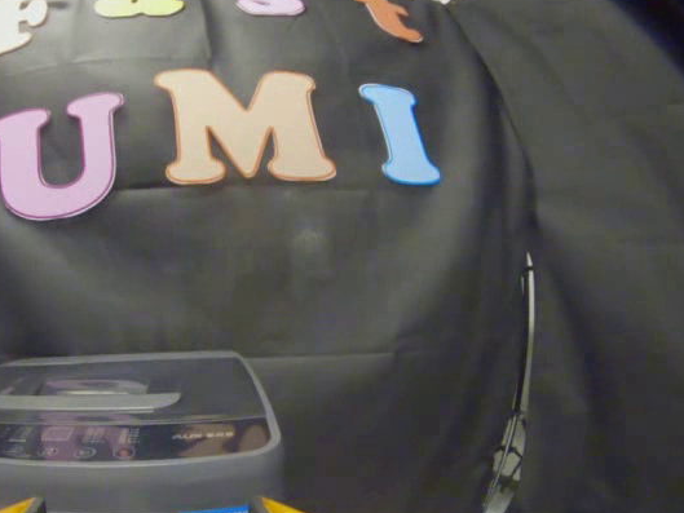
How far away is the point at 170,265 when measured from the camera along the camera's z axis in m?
0.708

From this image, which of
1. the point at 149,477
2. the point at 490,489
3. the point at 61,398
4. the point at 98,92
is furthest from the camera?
the point at 490,489

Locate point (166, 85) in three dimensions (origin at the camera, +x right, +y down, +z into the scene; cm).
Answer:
(-30.8, -41.6, 75.8)

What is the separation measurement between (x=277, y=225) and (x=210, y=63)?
435 mm

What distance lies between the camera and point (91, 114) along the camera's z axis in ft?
2.304

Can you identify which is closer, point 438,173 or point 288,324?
point 288,324

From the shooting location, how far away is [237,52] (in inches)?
32.83

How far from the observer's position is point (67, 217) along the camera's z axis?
659 mm

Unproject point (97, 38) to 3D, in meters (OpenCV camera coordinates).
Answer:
(-0.462, -0.617, 0.746)

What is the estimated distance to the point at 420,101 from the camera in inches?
38.14

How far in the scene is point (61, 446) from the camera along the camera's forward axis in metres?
0.230

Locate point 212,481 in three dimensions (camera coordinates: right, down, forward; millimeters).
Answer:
(-76, 171, 236)

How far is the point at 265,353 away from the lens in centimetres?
74.2

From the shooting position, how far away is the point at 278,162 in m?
0.801

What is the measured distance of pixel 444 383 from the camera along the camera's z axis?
87.2 centimetres

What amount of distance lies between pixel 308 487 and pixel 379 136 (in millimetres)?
845

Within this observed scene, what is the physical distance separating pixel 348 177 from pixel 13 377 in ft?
2.360

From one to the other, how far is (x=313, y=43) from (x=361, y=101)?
202 millimetres

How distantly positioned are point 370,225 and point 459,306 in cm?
27.4

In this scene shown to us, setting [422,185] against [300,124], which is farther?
[422,185]

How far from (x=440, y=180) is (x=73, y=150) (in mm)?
766

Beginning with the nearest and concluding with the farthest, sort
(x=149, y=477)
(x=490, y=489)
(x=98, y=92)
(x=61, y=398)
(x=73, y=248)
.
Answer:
(x=149, y=477), (x=61, y=398), (x=73, y=248), (x=98, y=92), (x=490, y=489)

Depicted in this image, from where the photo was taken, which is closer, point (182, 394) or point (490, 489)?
point (182, 394)
